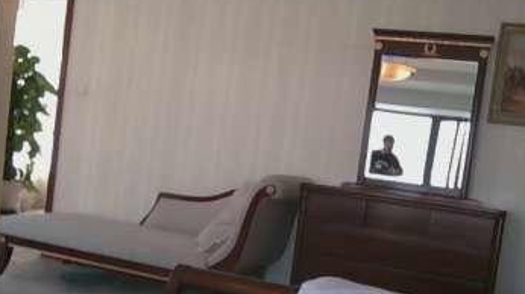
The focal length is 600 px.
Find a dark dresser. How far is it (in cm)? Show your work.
Pixel: (405, 243)
Edge pixels: (298, 229), (497, 259)
Apparent size = sqrt((497 - 298)^2 + (259 - 229)^2) = 201 px
Physical size ≈ 112.1 cm
Distance from the camera = focal length * physical size / apparent size = 600 * 112.1 / 201 = 334.6 cm
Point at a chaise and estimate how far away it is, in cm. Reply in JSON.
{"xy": [234, 229], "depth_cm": 334.7}
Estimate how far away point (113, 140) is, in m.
4.330
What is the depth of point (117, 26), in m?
4.292
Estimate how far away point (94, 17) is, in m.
4.340
